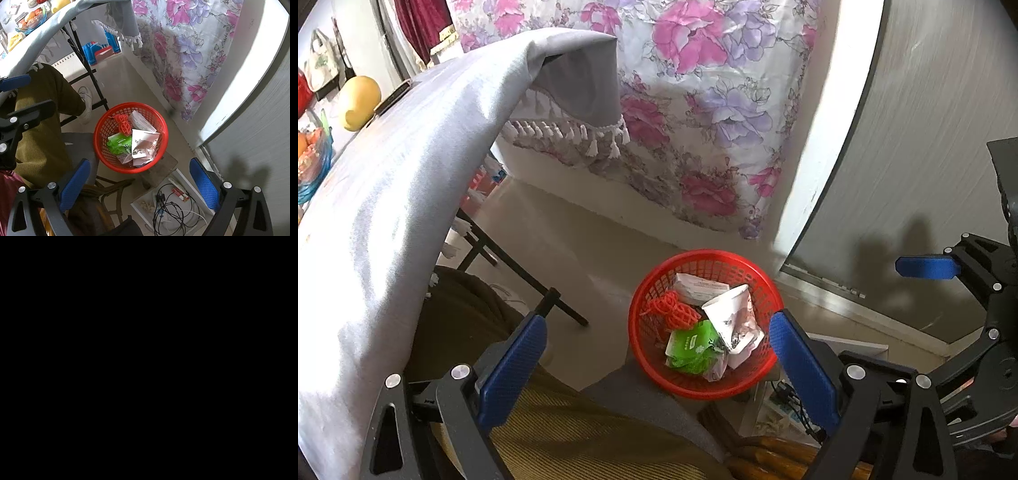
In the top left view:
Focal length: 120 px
How much more distant from the viewpoint is the point at (x=156, y=100) than the green wrapper at pixel (x=119, y=143)?

From the viewpoint, the point at (x=156, y=100) is farther than the green wrapper at pixel (x=119, y=143) by approximately 55.3 centimetres.

delta depth the point at (x=172, y=139) vs the white printed packet at pixel (x=142, y=121)?

Subtracting the depth of the white printed packet at pixel (x=142, y=121) from that of the point at (x=172, y=139) gives 36.1 centimetres.

Estimate the camera's range to the crushed paper cup at pixel (x=143, y=143).

The crushed paper cup at pixel (x=143, y=143) appears at a camera distance of 34.1 centimetres.

Guess how far the point at (x=158, y=133) is from the lens.

Seen from the camera, the point at (x=158, y=133) lies at a depth of 39.3 centimetres.

What is the depth value of the point at (x=42, y=84)?

The photo places the point at (x=42, y=84) at a depth of 22.4 centimetres.

Where along the depth axis is the point at (x=232, y=94), counting from the camera?

Along the camera's viewing axis, the point at (x=232, y=94) is 28.5 centimetres out.

how about the point at (x=126, y=147), is it farther than 20 centimetres from the camera

Yes.

Less than 28 centimetres from the camera: is that where the point at (x=240, y=150) is?

No.

